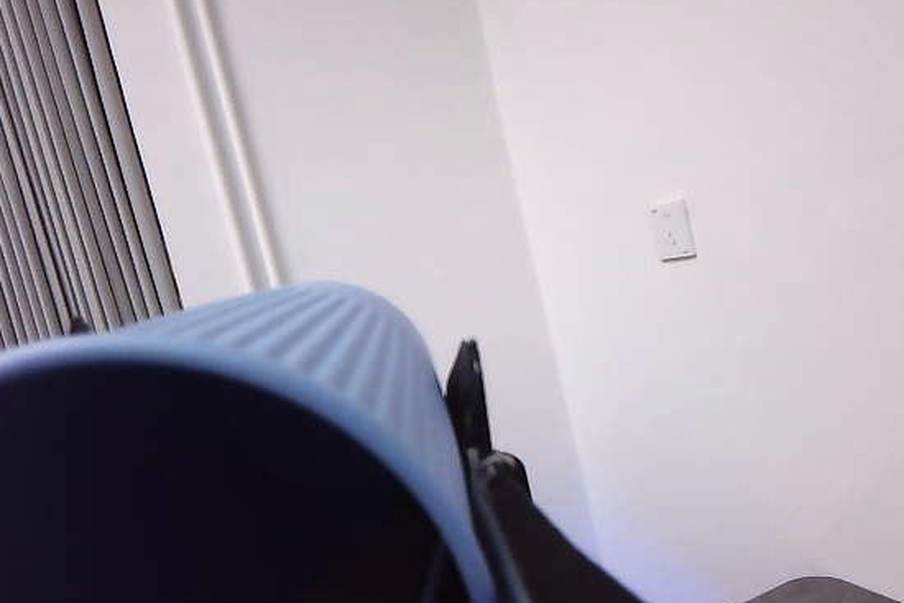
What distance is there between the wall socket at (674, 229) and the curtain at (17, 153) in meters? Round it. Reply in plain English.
I'd say 1.1 m.
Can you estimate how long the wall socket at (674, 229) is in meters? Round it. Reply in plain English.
About 0.1 m, I think.
